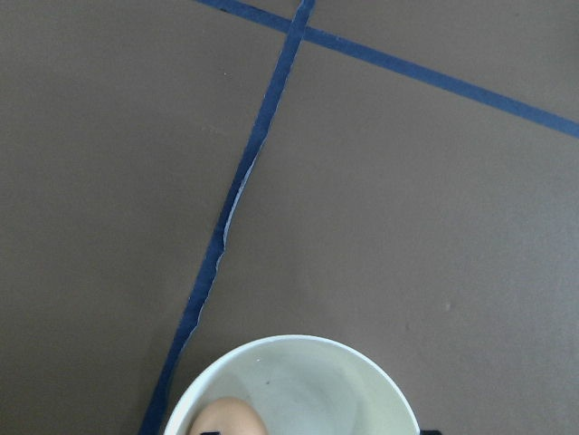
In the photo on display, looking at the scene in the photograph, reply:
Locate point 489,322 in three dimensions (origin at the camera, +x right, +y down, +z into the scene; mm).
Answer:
(120, 61, 252)

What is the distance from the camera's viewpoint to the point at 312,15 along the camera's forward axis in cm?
27.2

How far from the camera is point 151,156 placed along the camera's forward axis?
25.1 cm

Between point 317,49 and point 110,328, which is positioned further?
point 317,49

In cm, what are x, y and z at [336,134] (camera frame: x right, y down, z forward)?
(2.9, -5.3, 26.2)

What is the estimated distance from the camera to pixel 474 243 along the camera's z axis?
0.258 metres

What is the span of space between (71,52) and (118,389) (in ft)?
0.659

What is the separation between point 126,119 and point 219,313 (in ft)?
0.421

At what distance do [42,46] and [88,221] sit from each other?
11.2 cm

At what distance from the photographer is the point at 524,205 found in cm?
26.4

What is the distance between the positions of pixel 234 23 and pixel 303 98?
65 mm

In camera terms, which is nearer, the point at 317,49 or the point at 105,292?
the point at 105,292

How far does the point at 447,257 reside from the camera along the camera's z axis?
25.6 cm

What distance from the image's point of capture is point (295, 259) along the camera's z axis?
0.249 metres

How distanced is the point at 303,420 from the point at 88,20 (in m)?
0.271

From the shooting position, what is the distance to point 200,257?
0.245 m

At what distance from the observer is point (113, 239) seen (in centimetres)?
24.3

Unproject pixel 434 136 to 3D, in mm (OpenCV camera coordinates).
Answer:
(92, -53, 266)

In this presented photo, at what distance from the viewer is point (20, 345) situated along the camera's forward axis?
231 mm

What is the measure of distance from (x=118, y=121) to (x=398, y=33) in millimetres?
186

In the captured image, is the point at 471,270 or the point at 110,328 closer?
the point at 110,328
